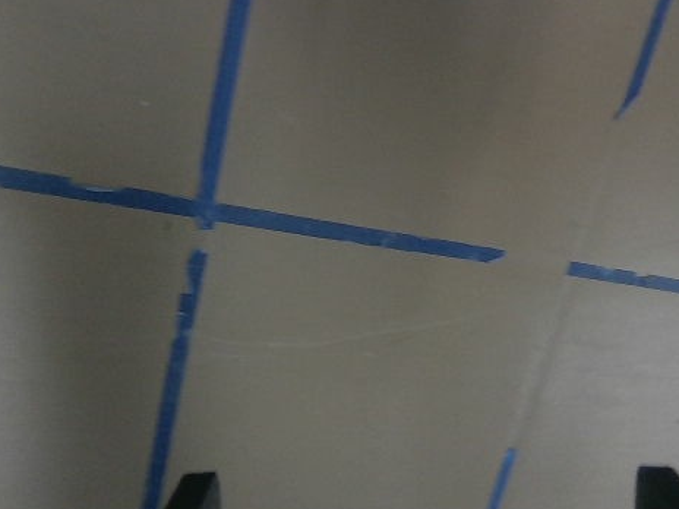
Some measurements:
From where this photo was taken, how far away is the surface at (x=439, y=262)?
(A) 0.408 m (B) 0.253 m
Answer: A
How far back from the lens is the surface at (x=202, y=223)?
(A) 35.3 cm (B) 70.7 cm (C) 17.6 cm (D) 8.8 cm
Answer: A
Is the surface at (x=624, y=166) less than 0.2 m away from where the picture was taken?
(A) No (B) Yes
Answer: A
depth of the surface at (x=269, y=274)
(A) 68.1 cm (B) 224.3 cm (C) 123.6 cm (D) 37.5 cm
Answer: D
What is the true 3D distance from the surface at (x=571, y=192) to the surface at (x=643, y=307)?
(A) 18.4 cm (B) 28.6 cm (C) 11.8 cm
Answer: C
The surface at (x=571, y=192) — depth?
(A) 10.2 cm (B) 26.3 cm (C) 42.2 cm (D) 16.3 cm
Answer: C
